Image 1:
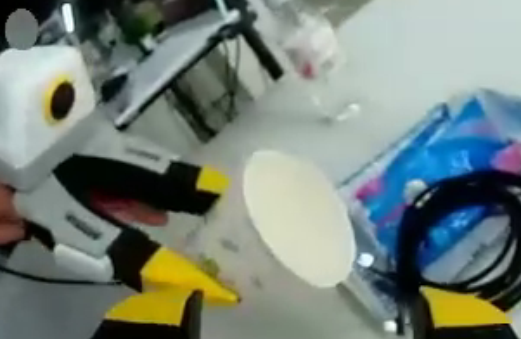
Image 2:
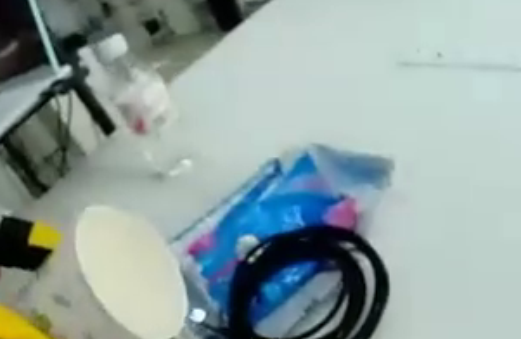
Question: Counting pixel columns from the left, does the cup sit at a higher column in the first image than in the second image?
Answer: yes

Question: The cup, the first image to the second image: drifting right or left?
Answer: left

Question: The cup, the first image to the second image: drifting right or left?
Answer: left

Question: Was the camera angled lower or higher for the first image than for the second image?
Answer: lower

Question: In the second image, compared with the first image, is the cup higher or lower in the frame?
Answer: lower

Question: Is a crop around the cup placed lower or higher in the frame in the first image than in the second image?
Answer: higher

